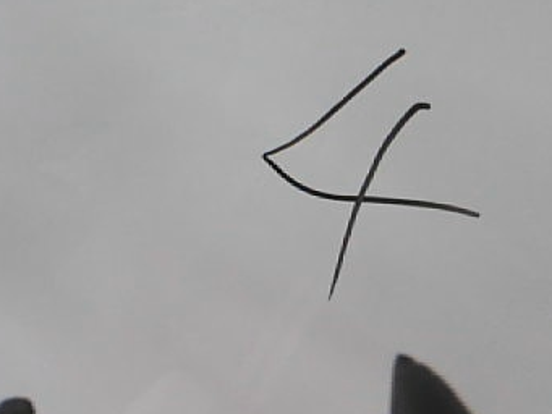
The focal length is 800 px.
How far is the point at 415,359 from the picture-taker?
36.4cm

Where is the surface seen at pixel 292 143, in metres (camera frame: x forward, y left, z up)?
(0.376, -0.007, 0.030)

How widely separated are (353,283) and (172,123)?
0.120 meters

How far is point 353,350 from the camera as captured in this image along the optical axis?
0.374m

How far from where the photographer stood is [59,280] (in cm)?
43.4

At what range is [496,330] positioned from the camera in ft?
1.146

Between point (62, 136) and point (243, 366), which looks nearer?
point (243, 366)

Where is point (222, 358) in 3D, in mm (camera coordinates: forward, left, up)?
(401, 27, -77)

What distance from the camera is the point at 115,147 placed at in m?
0.413

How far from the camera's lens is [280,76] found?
1.232ft

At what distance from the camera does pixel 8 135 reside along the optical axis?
0.439m

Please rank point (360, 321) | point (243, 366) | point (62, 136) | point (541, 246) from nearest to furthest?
point (541, 246) < point (360, 321) < point (243, 366) < point (62, 136)

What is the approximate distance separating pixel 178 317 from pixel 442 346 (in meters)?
0.133

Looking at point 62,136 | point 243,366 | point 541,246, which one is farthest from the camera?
point 62,136

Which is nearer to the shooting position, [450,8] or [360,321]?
[450,8]

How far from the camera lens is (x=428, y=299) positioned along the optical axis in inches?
14.13

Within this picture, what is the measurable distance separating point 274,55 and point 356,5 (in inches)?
1.72

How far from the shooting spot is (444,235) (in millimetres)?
354

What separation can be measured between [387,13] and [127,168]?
0.152 metres

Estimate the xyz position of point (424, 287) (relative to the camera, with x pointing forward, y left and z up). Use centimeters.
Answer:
(35.9, -6.5, -3.6)

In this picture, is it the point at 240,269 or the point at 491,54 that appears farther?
the point at 240,269

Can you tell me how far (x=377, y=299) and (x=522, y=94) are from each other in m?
0.107

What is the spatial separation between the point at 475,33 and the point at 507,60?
1.7 centimetres
